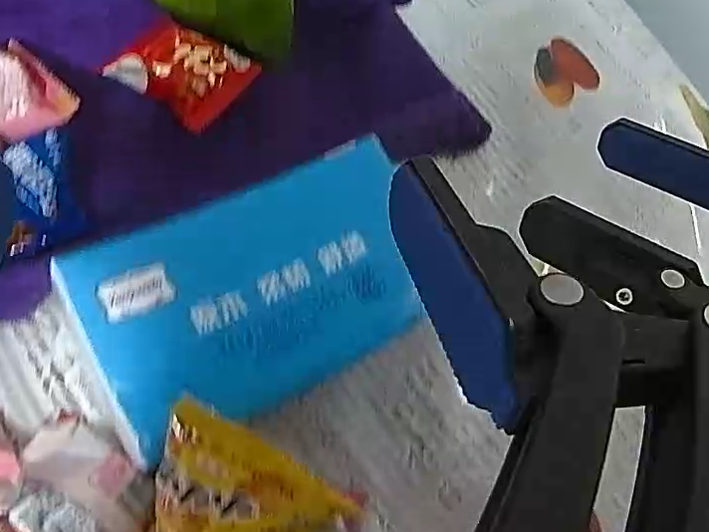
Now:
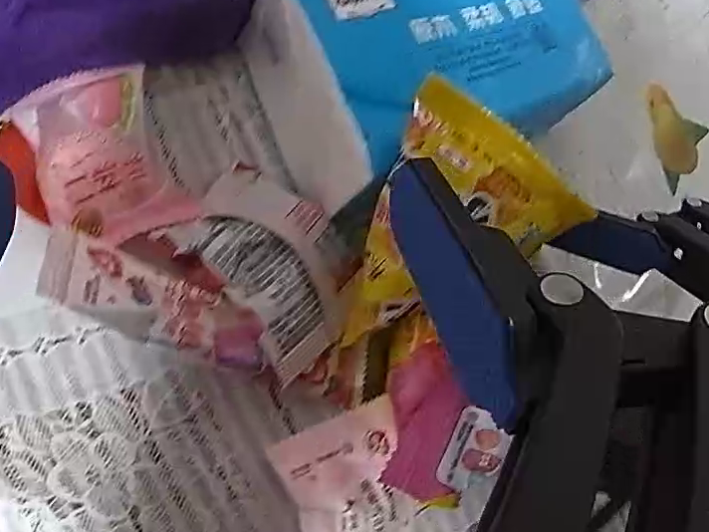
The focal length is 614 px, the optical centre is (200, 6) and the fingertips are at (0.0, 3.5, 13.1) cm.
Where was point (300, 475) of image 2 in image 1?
out of view
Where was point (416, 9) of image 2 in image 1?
[201, 292]
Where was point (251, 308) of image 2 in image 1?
out of view
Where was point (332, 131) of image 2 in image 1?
[116, 416]
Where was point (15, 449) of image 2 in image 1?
out of view
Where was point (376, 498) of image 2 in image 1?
out of view
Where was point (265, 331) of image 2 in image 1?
out of view
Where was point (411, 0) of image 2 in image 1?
[196, 282]
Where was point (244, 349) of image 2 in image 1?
out of view
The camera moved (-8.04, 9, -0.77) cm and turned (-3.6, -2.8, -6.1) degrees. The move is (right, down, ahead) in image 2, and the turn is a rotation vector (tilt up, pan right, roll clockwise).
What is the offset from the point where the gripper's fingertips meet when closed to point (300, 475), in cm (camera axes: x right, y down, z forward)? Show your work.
In image 1: out of view, so can't triangulate
Depth by eye: about 15.1 cm
Right of the camera: about 3.2 cm
Down from the camera: about 14.9 cm
Offset = (right, down, depth) - fingertips = (3.2, 14.9, 15.1) - (0.0, 3.5, 13.1) = (3.2, 11.4, 2.0) cm
Would closing now pinch that exact spot? no
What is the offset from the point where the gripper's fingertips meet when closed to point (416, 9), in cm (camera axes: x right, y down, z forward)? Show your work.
In image 1: (201, 292)
Lens distortion: too large to triangulate
Depth by eye: about 21.9 cm
Right of the camera: about 8.1 cm
Down from the camera: about 0.1 cm
Offset = (right, down, depth) - fingertips = (8.1, 0.1, 21.9) - (0.0, 3.5, 13.1) = (8.1, -3.4, 8.8) cm
Would closing now pinch that exact spot? no
